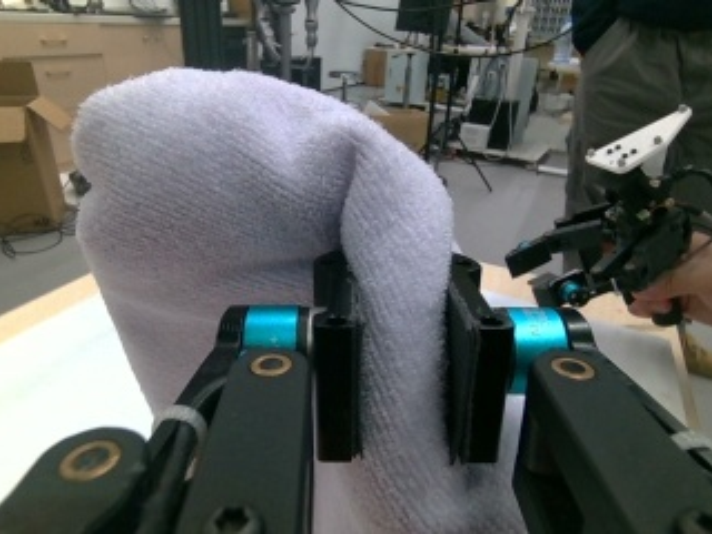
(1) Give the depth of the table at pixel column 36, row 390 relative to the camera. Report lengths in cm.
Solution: That's 34.6 cm.
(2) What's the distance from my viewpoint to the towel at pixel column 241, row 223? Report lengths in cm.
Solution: Roughly 9.7 cm.
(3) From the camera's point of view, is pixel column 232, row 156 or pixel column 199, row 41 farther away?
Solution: Pixel column 199, row 41 is more distant.
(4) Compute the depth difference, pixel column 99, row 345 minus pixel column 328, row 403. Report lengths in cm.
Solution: Pixel column 99, row 345 is farther by 31.4 cm.
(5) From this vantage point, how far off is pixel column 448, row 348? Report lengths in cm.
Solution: It's 9.0 cm away.
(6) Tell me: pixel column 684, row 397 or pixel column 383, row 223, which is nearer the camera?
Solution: Pixel column 383, row 223, by the look of it.
